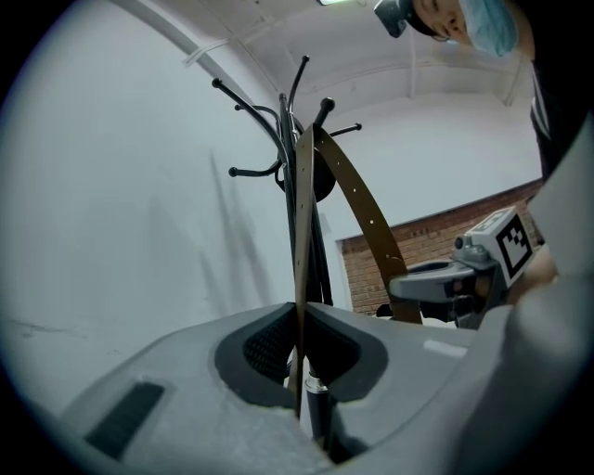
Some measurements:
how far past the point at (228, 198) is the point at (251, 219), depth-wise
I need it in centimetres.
9.1 cm

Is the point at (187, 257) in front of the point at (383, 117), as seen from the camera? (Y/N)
Y

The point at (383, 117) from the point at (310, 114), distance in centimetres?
104.6 cm

